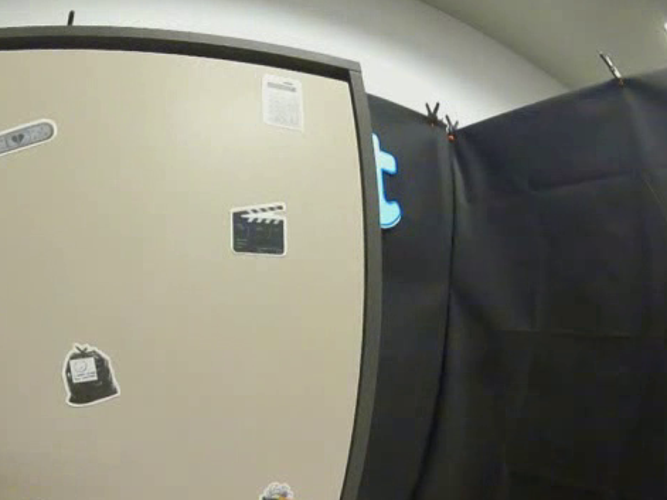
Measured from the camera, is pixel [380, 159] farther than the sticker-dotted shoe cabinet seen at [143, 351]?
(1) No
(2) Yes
2
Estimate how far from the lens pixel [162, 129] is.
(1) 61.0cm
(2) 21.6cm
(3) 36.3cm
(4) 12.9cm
3
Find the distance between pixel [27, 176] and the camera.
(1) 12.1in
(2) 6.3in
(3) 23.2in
1
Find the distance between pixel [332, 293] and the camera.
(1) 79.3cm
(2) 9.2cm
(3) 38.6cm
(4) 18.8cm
3
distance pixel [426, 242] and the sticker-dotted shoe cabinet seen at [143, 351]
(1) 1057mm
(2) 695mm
1
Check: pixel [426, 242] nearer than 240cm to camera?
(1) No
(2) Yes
2
